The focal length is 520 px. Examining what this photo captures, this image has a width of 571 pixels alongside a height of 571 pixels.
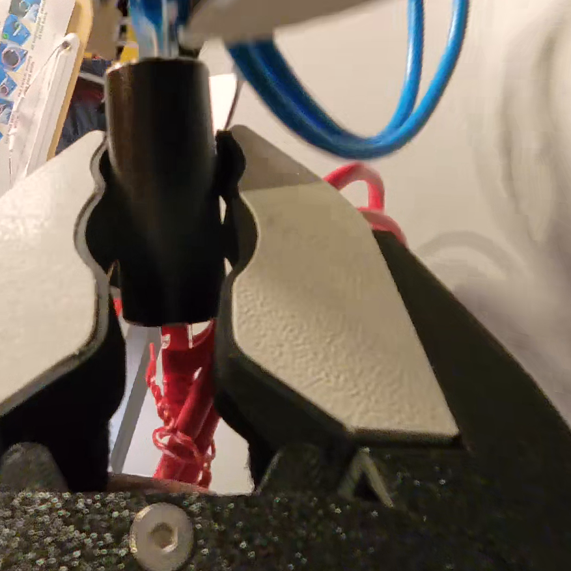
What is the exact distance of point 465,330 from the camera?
8.6cm

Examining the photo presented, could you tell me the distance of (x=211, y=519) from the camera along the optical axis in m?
0.056

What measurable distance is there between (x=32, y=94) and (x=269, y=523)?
559 millimetres

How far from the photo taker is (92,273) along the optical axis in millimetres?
81

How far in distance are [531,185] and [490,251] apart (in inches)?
1.06

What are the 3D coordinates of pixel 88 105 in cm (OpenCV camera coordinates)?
(-82.3, -74.4, 196.7)

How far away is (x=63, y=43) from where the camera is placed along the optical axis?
474 mm

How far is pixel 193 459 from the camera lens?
5.03 inches

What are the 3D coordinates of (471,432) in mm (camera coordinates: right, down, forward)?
(20, 16, 74)

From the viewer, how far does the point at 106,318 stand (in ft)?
0.246

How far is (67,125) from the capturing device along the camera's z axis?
6.435 ft

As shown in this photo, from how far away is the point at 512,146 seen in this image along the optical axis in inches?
8.37
